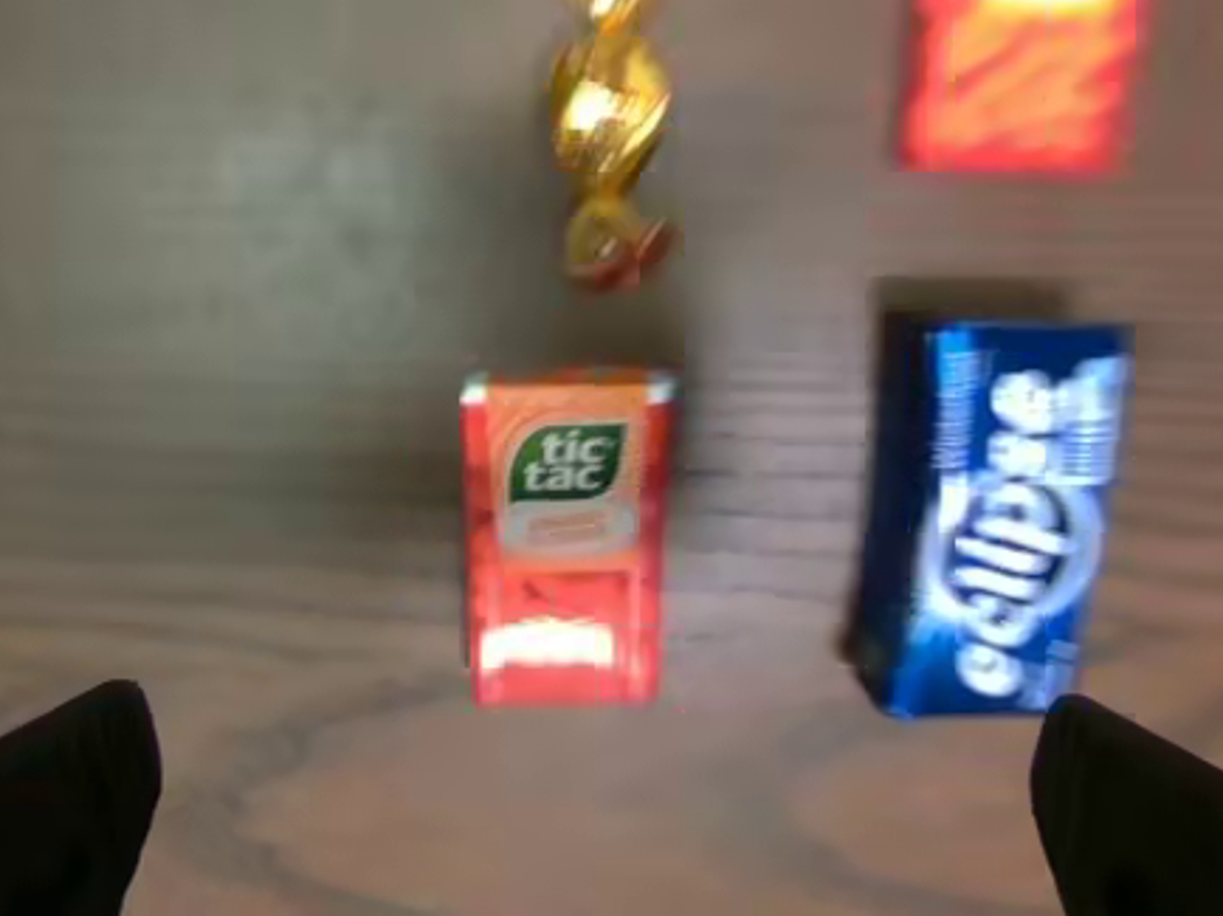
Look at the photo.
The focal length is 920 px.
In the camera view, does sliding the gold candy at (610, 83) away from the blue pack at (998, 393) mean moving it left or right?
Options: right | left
left
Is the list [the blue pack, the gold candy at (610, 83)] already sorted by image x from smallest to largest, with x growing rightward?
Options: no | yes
no
